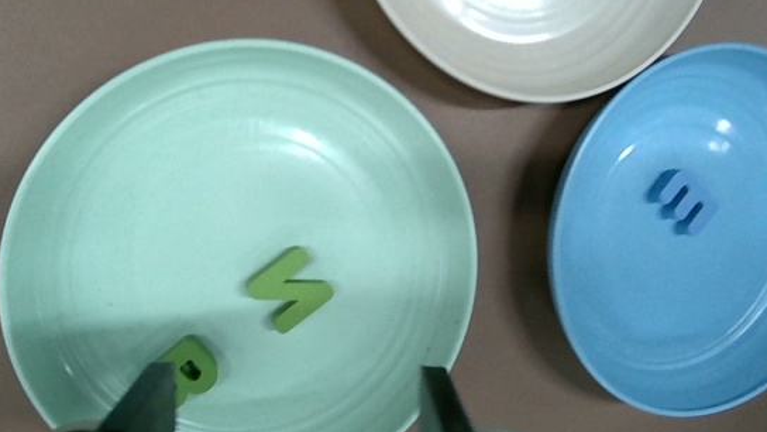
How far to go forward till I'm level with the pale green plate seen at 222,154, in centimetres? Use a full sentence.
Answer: For the fingertips to be even with the pale green plate seen at 222,154, the arm must advance 8 centimetres.
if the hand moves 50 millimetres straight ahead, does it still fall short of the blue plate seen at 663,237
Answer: yes
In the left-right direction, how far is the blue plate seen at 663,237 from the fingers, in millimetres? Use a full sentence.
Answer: To line the gripper up with the blue plate seen at 663,237, it needs to move 183 millimetres to the right.
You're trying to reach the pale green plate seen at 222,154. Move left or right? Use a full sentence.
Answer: The side of the gripper that the pale green plate seen at 222,154 is on is the left.
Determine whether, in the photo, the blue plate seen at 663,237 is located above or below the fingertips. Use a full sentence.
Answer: In the photo, the blue plate seen at 663,237 is above the fingertips.
